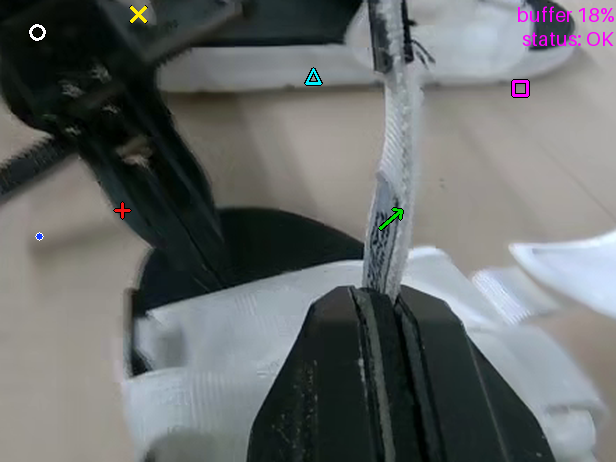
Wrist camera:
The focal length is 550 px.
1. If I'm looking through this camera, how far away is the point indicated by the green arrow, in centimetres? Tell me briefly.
Roughly 8.5 cm from the viewpoint.
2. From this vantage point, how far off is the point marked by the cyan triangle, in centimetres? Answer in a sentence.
The point marked by the cyan triangle sits about 29.2 cm away.
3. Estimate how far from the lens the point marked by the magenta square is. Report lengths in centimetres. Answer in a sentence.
That's 32.0 cm.
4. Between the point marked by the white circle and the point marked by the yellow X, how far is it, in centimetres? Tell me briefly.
About 3.8 cm, straight-line.
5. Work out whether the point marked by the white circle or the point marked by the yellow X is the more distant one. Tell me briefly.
Probably the point marked by the yellow X.
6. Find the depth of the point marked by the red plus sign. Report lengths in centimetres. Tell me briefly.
Maybe 17.5 cm.
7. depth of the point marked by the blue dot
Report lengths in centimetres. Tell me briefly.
Depth: 22.3 cm.
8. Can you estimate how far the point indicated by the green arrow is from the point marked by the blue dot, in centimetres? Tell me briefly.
roughly 18.4 cm
